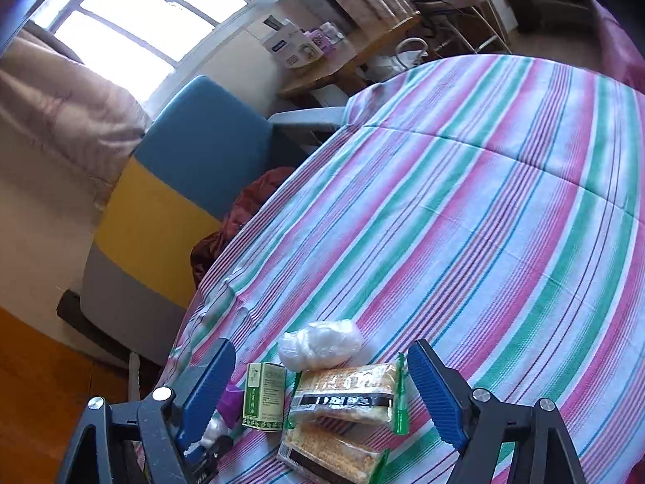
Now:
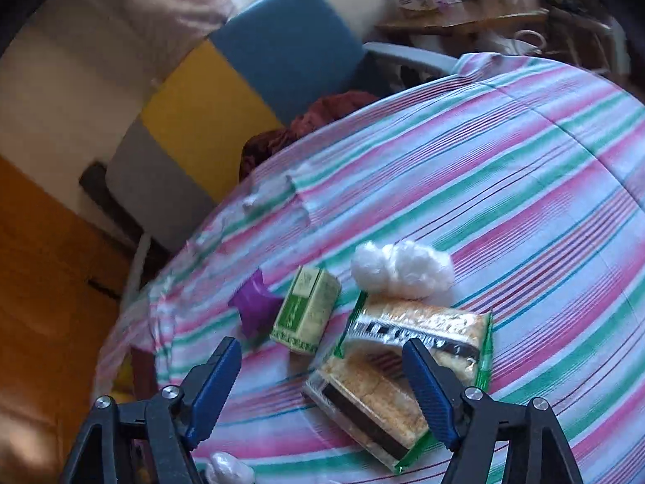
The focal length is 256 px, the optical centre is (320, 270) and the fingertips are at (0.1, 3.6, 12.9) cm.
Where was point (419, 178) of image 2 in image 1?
[324, 252]
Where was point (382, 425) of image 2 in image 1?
[338, 472]
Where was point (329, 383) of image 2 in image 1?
[293, 449]
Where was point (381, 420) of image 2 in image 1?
[336, 468]
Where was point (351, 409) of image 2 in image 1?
[313, 465]
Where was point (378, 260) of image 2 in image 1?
[295, 346]
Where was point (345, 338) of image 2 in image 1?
[289, 413]
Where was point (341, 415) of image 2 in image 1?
[307, 471]
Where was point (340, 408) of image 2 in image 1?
[305, 466]
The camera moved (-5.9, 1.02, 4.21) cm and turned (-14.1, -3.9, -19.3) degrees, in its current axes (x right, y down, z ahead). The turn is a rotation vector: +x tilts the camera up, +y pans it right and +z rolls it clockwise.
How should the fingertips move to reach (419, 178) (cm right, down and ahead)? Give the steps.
In image 1: (324, 252)
Lens distortion: too large to triangulate
Depth ~ 23.6 cm
Right of the camera ~ 10.1 cm
Down from the camera ~ -9.5 cm
From the fingertips = (right, down, depth) - fingertips = (10.1, -9.5, 23.6) - (0.1, 3.6, 12.9) = (10.0, -13.1, 10.7) cm
Would closing now pinch that exact spot? no
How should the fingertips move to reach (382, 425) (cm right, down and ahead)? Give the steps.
In image 1: (338, 472)
Lens distortion: too large to triangulate
Depth ~ 13.7 cm
Right of the camera ~ 3.9 cm
Down from the camera ~ 9.8 cm
From the fingertips = (right, down, depth) - fingertips = (3.9, 9.8, 13.7) - (0.1, 3.6, 12.9) = (3.8, 6.2, 0.8) cm
Would closing now pinch that exact spot? no
